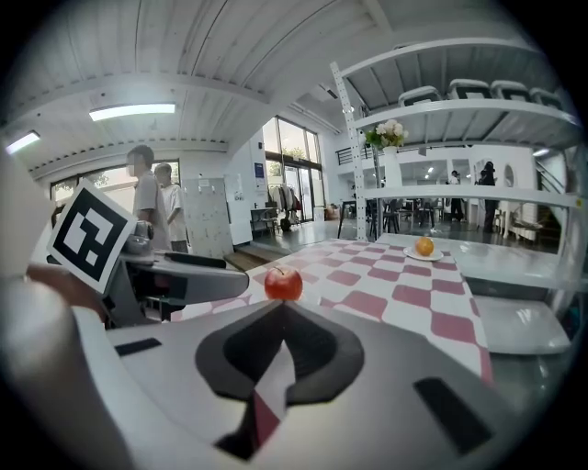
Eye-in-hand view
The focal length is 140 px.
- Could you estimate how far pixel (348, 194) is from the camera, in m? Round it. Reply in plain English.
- In this image, the depth of pixel (348, 194) is roughly 5.9 m.
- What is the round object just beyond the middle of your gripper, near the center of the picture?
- It is a red apple.
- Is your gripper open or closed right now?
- It looks open.
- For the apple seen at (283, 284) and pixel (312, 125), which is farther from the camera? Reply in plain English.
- Of the apple seen at (283, 284) and pixel (312, 125), the camera is farther from pixel (312, 125).
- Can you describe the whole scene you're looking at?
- I'm looking over a table with a pink and white checkered cloth, with a red apple close to my gripper and an orange fruit on a white plate farther back. White metal shelving holding flowers and some containers stands on the right. Behind that is a bright, white-walled room with large windows and several people.
